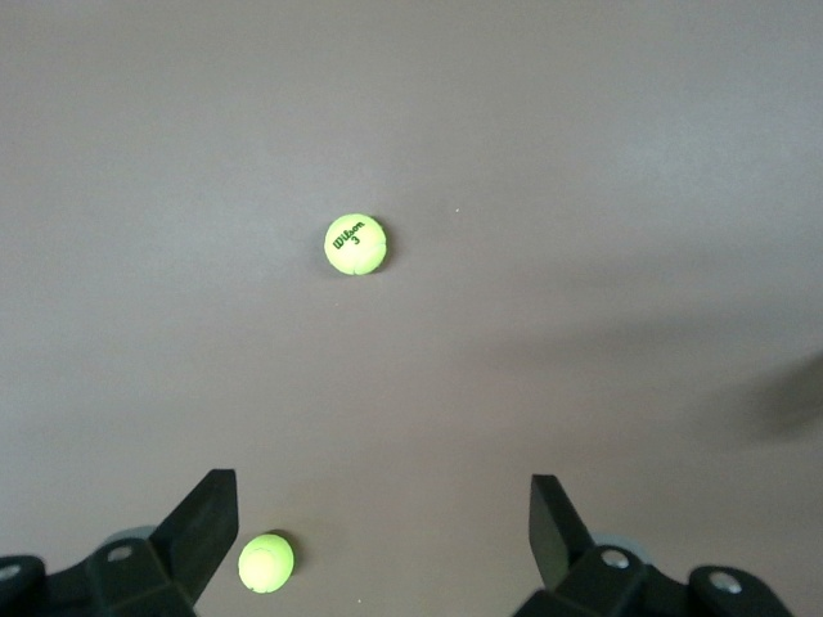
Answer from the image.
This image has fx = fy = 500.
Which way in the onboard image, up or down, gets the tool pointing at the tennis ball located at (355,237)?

Up

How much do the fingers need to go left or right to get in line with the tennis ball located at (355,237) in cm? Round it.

Left by 5 cm

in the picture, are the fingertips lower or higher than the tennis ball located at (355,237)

Lower

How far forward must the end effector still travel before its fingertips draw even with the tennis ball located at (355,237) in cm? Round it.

38 cm

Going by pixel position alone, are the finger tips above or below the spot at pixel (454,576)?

Above

